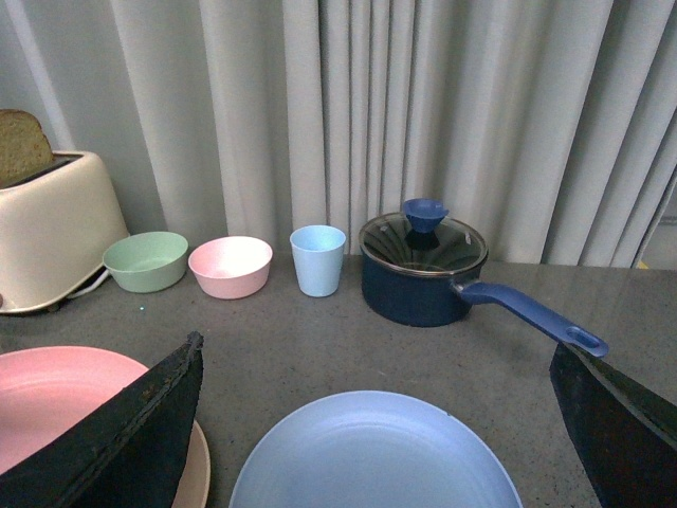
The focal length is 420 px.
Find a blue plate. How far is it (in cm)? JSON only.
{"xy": [370, 456], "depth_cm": 37.5}
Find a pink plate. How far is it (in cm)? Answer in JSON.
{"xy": [53, 402], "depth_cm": 40.4}
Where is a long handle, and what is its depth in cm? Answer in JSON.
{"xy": [534, 313], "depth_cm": 41.3}
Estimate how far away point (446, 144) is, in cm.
62.7
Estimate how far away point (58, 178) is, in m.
0.540
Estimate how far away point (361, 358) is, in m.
0.489
